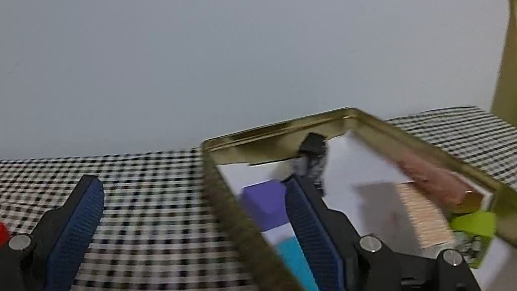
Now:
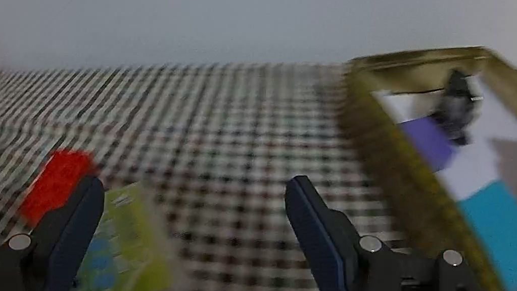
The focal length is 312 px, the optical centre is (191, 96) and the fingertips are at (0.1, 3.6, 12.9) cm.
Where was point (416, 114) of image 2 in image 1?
[275, 178]
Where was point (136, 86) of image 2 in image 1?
[44, 175]
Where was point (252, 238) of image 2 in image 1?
[122, 282]
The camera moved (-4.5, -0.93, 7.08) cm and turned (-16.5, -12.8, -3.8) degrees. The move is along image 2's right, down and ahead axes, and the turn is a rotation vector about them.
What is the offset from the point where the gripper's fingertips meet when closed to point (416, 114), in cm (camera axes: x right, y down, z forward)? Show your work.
Same point in image 1: (275, 178)
Lens distortion: too large to triangulate
Estimated depth: about 21.2 cm
Right of the camera: about 19.0 cm
Down from the camera: about 1.5 cm
From the fingertips = (right, down, depth) - fingertips = (19.0, 1.5, 21.2) - (0.1, 3.6, 12.9) = (18.9, -2.1, 8.3) cm
Would closing now pinch that exact spot? no
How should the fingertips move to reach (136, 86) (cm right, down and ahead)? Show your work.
Same point in image 1: (44, 175)
Lens distortion: too large to triangulate
Estimated depth: about 32.0 cm
Right of the camera: about -5.8 cm
Down from the camera: about -1.0 cm
From the fingertips = (right, down, depth) - fingertips = (-5.8, -1.0, 32.0) - (0.1, 3.6, 12.9) = (-5.9, -4.6, 19.1) cm
Would closing now pinch that exact spot? no
